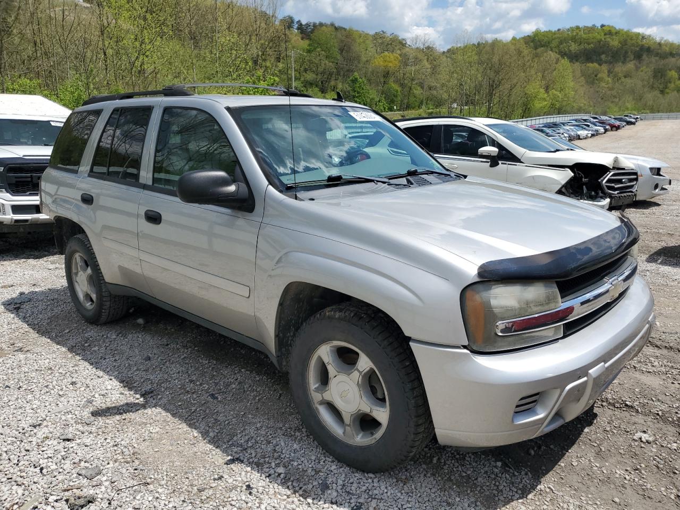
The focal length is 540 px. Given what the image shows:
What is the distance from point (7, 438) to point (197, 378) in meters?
1.13

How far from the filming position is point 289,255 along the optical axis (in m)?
2.73

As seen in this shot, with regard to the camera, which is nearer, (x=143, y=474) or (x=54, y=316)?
(x=143, y=474)

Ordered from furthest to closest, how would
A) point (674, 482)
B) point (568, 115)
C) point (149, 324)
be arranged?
1. point (568, 115)
2. point (149, 324)
3. point (674, 482)

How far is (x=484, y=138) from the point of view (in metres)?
8.95

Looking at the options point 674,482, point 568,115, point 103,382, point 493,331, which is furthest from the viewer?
point 568,115

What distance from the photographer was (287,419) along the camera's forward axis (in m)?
3.17

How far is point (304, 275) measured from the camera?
2.63 metres

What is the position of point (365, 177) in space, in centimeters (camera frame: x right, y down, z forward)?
(15, -47, 328)

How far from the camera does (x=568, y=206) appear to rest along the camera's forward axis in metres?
3.09

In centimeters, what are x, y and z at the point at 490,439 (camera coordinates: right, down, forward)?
(62, 77, 225)

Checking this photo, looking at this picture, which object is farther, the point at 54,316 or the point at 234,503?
the point at 54,316

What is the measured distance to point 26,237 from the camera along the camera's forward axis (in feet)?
28.0

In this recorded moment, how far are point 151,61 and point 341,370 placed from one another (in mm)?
17578

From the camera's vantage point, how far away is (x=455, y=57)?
67.2 metres

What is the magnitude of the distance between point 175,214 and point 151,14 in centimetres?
1632

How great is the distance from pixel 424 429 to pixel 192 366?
6.81 ft

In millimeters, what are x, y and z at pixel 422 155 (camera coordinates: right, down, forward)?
(614, -740, 4023)

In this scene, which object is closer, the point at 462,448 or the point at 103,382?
the point at 462,448

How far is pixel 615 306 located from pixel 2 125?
8759mm

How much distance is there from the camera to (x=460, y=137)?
9047mm

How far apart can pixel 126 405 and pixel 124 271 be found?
1068 mm

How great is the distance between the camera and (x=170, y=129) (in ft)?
11.9
